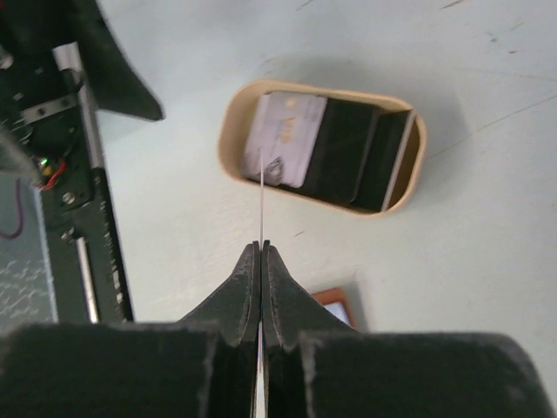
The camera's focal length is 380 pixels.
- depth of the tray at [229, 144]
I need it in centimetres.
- 38 cm
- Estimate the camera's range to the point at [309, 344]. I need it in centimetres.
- 3 cm
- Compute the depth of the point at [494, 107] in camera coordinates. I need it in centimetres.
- 32 cm
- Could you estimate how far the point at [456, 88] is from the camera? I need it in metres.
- 0.33 m
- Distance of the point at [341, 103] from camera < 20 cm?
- no
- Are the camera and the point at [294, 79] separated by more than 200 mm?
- yes
